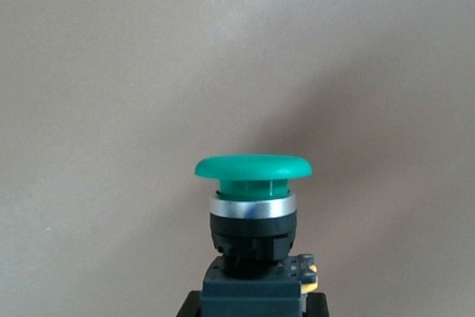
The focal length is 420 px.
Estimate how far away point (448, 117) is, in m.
0.321
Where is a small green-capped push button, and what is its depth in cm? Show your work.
Location: (248, 177)
Endpoints: (203, 177), (303, 177)
Size in the image = 303 − 203 = 100 px
Actual size ≈ 3.4 cm
Depth = focal length × actual size ÷ size in the image = 420 × 3.4 ÷ 100 = 14.3 cm
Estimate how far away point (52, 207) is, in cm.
35.6
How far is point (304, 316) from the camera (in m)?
0.142
